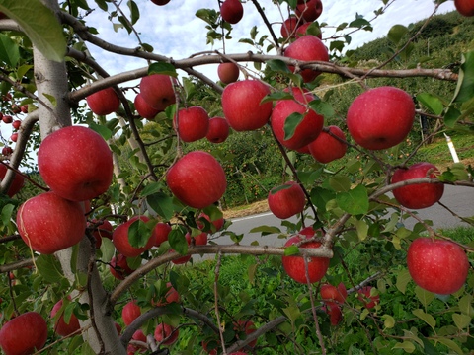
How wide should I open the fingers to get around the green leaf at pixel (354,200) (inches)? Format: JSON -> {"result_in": 1.5}
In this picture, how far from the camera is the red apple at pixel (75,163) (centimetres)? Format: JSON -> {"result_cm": 49.9}
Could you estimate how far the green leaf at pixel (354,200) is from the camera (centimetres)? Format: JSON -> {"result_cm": 52.5}
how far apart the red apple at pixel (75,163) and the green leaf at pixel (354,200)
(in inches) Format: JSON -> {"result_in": 13.3}
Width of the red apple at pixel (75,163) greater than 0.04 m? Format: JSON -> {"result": true}
